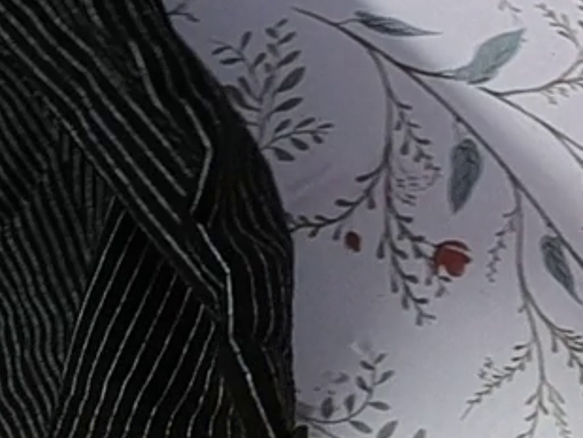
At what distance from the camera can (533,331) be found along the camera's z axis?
0.182m

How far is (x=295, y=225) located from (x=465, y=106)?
66 millimetres

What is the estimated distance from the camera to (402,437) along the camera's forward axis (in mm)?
186

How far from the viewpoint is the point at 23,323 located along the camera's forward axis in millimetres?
212

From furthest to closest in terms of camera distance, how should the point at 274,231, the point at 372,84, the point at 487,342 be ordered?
the point at 372,84
the point at 487,342
the point at 274,231

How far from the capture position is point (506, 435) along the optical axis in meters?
0.179

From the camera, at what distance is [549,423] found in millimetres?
177

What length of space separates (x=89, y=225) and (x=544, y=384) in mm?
155

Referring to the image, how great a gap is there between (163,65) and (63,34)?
0.031 meters

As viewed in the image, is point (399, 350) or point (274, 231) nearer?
point (274, 231)

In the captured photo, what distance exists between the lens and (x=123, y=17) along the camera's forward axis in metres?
0.164

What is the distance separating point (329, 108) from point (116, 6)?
7.7 cm

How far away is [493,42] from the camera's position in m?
0.199

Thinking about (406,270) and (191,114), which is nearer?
(191,114)

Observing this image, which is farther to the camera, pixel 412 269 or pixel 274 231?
pixel 412 269

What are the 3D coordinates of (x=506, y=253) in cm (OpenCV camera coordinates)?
(6.5, 1.1, 18.8)

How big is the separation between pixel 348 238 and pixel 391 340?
34 mm

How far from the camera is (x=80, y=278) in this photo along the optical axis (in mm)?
210

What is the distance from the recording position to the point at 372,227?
198mm

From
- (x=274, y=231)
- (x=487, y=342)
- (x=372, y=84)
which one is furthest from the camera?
(x=372, y=84)

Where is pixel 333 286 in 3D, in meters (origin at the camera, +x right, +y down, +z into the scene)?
(0.013, 0.021, 0.198)

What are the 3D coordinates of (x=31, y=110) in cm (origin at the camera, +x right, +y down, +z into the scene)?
(-9.9, -4.0, 22.8)

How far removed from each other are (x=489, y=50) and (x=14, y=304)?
0.185m
